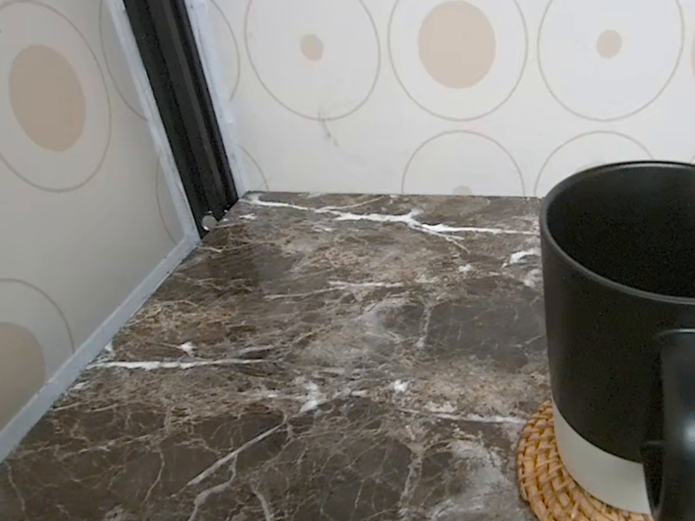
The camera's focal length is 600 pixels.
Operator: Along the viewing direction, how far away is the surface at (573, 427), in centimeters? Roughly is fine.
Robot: 21
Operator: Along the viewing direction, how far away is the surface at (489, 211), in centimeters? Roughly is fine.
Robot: 43
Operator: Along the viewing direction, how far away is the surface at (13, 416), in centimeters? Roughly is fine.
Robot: 40
